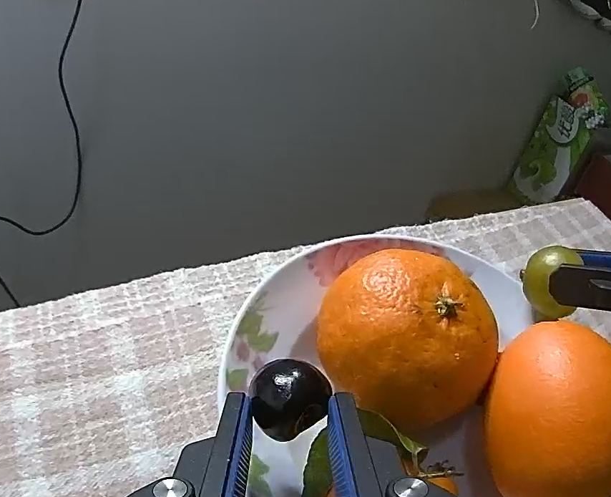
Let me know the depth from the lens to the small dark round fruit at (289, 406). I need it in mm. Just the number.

116

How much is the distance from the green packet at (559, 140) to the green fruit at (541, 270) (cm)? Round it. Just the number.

72

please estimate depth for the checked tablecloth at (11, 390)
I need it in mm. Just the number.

156

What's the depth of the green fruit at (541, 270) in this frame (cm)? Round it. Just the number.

19

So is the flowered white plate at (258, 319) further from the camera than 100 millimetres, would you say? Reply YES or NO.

YES.

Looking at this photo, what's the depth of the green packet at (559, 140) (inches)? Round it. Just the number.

30

